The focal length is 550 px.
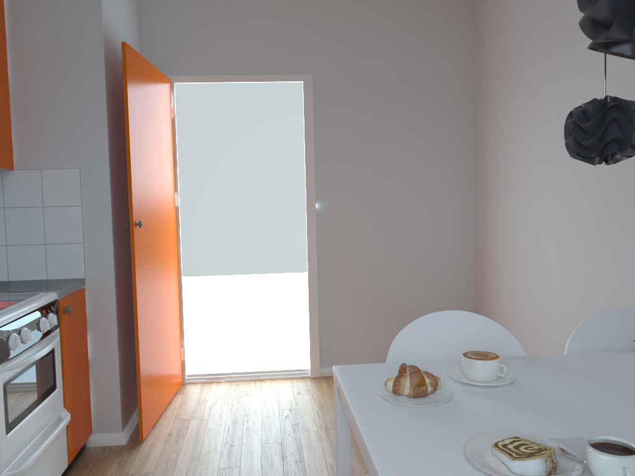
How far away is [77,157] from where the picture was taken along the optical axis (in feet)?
8.95

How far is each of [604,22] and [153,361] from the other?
266 centimetres

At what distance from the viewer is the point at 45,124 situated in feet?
8.88

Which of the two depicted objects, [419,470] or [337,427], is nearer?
[419,470]

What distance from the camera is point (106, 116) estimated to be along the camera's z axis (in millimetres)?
2725

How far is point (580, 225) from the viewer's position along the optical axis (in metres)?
2.57

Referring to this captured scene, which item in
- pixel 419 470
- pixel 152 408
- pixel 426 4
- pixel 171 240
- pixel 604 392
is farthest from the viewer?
pixel 426 4

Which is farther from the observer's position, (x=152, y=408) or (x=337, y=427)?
(x=152, y=408)

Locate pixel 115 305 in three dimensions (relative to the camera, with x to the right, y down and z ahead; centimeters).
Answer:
(-94, 37, 279)

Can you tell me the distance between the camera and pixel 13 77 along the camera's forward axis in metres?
2.68

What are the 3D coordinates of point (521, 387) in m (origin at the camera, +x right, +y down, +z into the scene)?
(0.53, 0.37, 1.32)

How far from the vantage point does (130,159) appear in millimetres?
2732

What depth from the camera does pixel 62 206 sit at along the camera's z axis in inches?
108

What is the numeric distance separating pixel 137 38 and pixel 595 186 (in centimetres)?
276

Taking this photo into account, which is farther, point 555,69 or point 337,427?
point 555,69

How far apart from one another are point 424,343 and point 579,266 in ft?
4.12

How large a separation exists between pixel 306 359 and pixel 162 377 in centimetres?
486

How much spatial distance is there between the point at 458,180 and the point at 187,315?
8314 mm

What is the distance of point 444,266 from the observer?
12.6ft

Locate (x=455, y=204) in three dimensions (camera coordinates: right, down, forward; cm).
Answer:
(107, -19, 381)

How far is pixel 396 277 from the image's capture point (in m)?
3.82

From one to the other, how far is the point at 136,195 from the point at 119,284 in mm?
479

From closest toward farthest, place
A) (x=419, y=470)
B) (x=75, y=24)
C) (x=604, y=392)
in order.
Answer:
(x=419, y=470)
(x=604, y=392)
(x=75, y=24)
